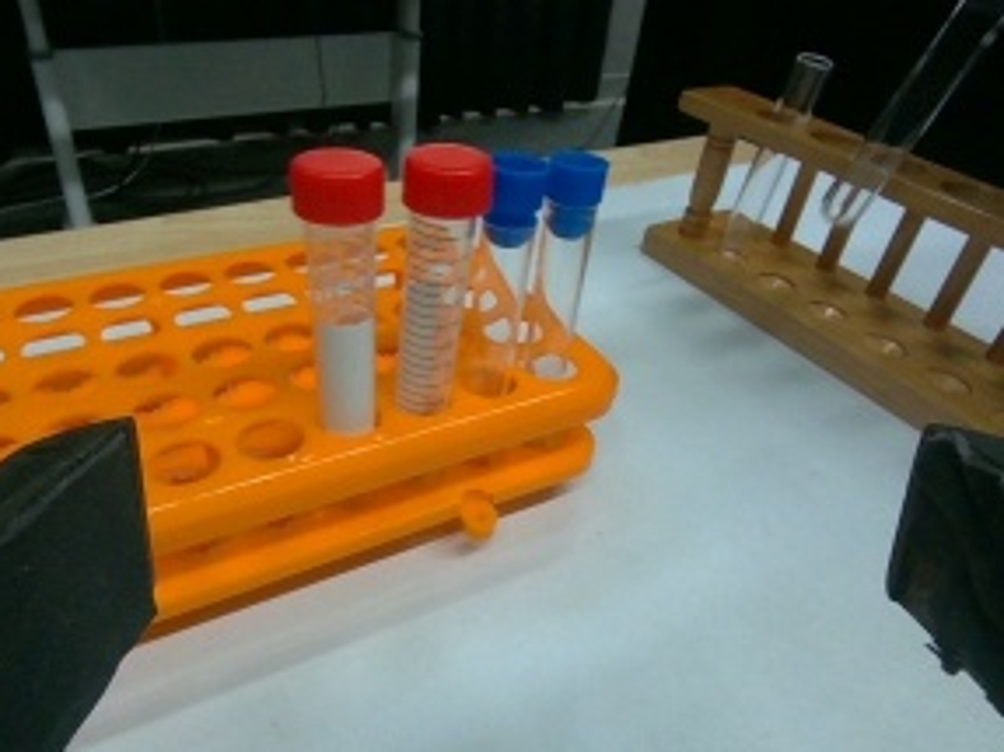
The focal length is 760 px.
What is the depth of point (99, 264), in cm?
40.0
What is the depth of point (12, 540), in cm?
6.5
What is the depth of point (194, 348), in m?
0.232
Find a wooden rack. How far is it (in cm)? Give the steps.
Location: (946, 376)
Edges: (888, 405), (975, 180)
Span in the image = √((975 - 888)² + (405 - 180)²) = 241 px
Physical span ≈ 9.2 cm
Depth = focal length × physical span / span in the image = 760 × 9.2 / 241 = 29.0 cm
